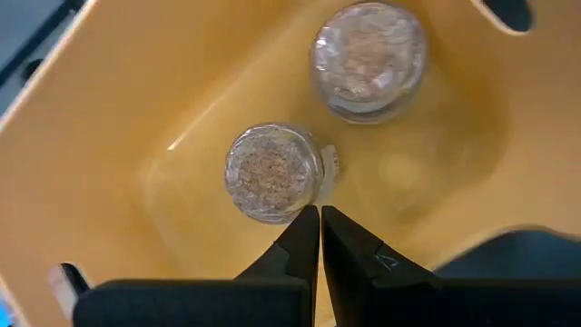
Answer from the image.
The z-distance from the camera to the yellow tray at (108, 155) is 16.3 cm.
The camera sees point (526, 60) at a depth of 8.3 cm.
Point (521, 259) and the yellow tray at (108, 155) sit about 21.6 cm from each other.
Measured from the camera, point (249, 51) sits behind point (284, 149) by 3.9 cm.
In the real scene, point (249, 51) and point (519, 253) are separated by 16.5 cm, point to point.
